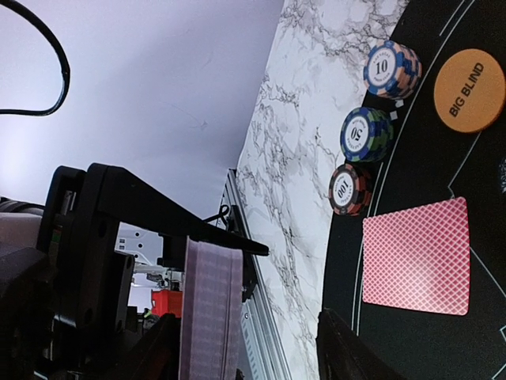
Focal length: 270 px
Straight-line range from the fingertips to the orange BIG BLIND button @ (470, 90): 15.9 centimetres.
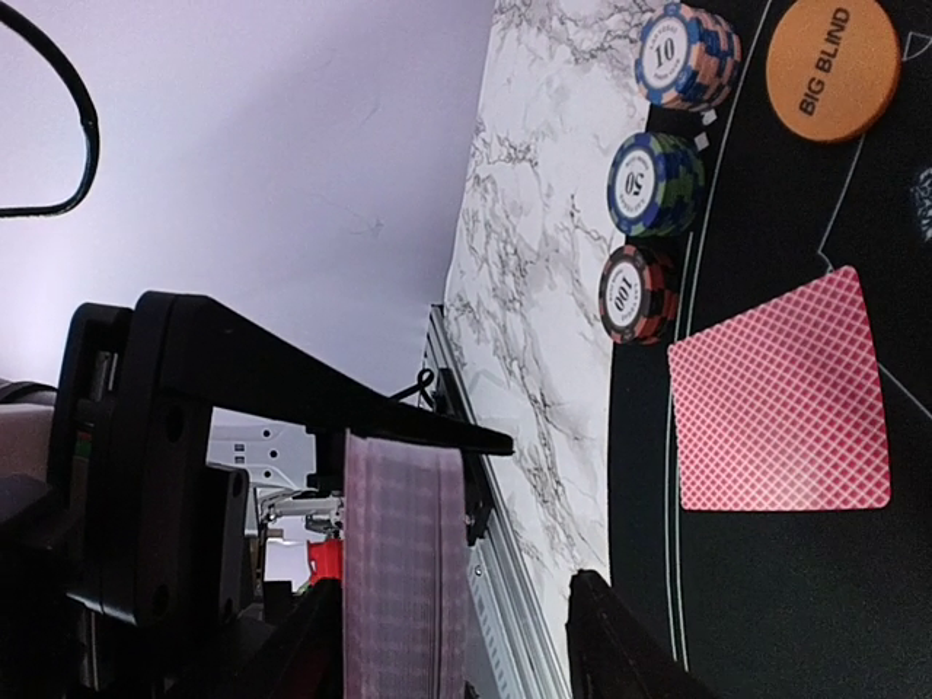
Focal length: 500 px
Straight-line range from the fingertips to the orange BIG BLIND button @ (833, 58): 16.7 centimetres.
